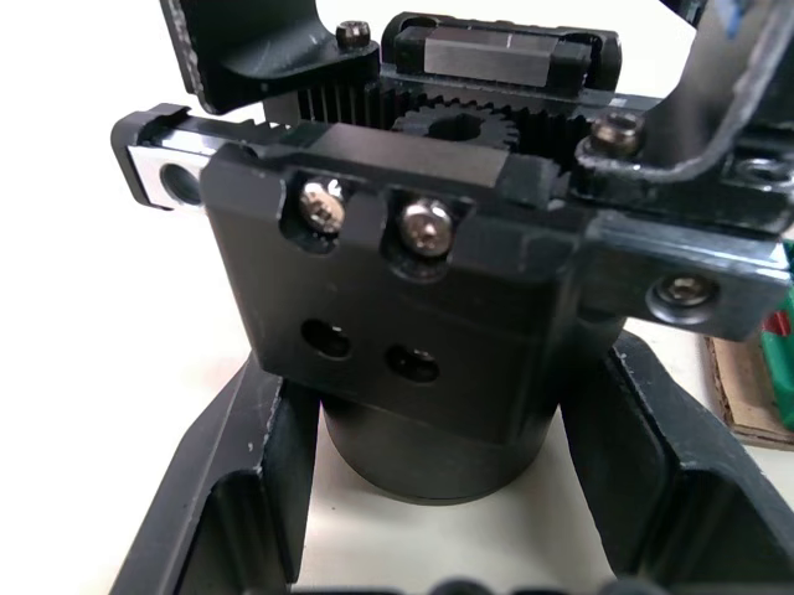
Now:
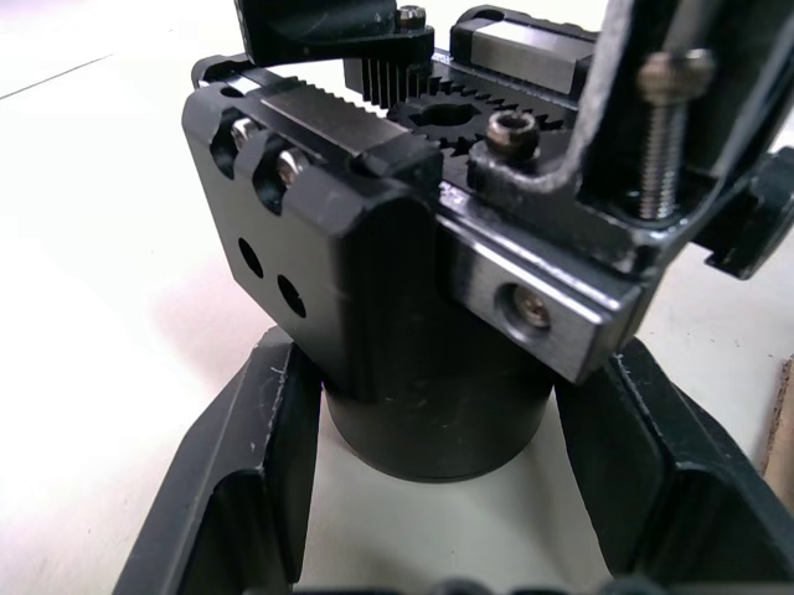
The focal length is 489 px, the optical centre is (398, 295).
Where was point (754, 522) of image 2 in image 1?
on the gripper
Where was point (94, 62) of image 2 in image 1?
out of view
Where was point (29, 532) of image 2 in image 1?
out of view
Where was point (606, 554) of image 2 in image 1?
on the gripper
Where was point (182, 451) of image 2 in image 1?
on the gripper
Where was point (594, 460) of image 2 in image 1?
on the gripper
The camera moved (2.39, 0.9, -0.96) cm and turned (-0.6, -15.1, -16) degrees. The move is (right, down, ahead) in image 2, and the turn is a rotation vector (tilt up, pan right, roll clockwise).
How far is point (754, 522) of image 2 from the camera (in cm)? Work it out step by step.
In image 1: it moves with the camera, so can't triangulate
Depth ≈ 5.4 cm
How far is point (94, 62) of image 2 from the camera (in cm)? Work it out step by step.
In image 1: out of view, so can't triangulate
Depth ≈ 24.2 cm
